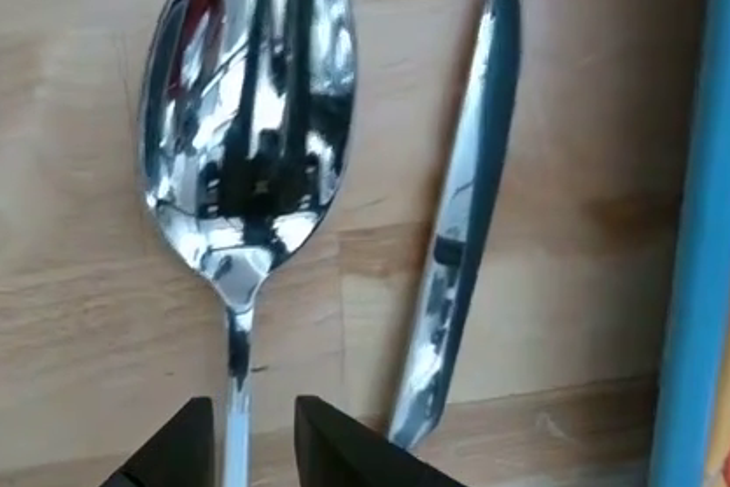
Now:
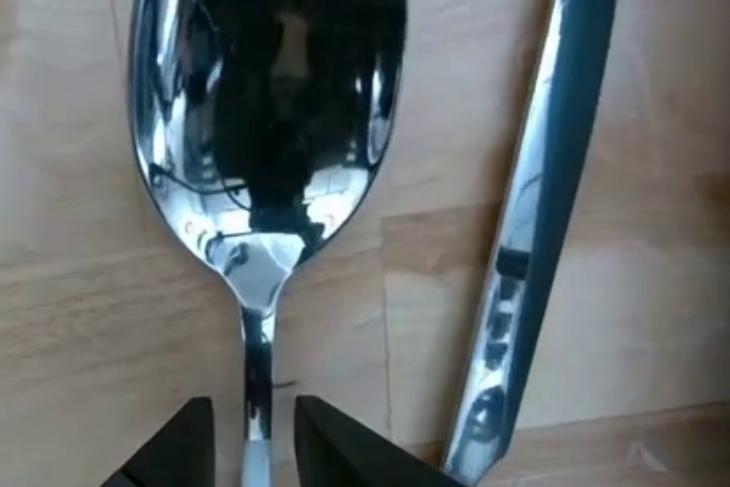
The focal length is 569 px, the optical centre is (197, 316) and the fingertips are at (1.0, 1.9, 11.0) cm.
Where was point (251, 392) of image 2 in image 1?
[233, 375]
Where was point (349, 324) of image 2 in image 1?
[311, 319]
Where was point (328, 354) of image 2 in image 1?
[294, 344]
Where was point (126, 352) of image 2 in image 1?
[128, 343]
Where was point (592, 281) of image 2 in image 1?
[504, 282]
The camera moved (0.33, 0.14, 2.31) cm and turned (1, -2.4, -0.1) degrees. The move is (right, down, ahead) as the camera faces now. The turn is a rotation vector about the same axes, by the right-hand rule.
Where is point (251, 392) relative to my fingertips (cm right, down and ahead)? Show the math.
Same point in image 1: (233, 375)
Lens distortion: small
Corrected for the turn = (233, 375) rotated by (-1, 2.4, 0.1) degrees = (257, 385)
Disparity in y = 385 - 392 = -7 px, too small to triangulate
Depth by eye ≈ 11.0 cm
Right of the camera = (x - centre x) · depth / focal length = (251 - 197) · 11.0 / 569 = 1.0 cm
Down from the camera = (y - centre y) · depth / focal length = (392 - 316) · 11.0 / 569 = 1.5 cm
From the fingertips = (right, down, depth) - fingertips = (1.0, 1.5, 11.0) - (1.0, 1.9, 11.0) = (0.0, -0.4, 0.0) cm
Between the fingers? yes
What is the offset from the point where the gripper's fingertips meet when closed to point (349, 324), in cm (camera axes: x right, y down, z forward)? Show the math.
Same point in image 1: (311, 319)
Lens distortion: small
Corrected for the turn = (311, 319) rotated by (-1, 2.4, 0.1) degrees = (336, 329)
Disparity in x = 336 - 349 = -13 px
Pixels from centre = 336 - 197 = 139 px
Depth = (focal length · move right - pixels from centre · move ahead) / disparity = (569 · 0.33 - 139 · 2.31) / (-13) = (187.77 - 321.09) / (-13) = -133.32 / (-13) = 10.3 cm
Right of the camera = (x - centre x) · depth / focal length = (349 - 197) · 10.3 / 569 = 2.8 cm
Down from the camera = (y - centre y) · depth / focal length = (324 - 316) · 10.3 / 569 = 0.1 cm
From the fingertips = (right, down, depth) - fingertips = (2.8, 0.1, 10.3) - (1.0, 1.9, 11.0) = (1.8, -1.8, -0.7) cm
Between the fingers? no
